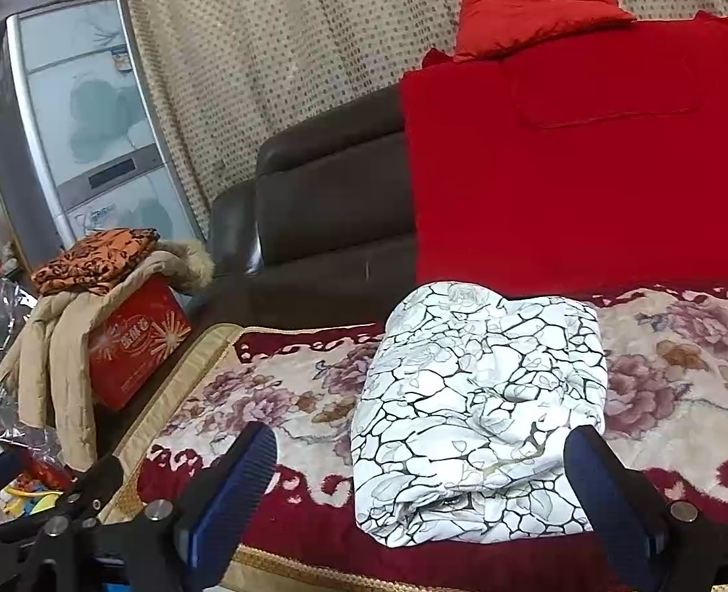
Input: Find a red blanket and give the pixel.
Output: [605, 164]
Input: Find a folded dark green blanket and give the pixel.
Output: Not in this picture
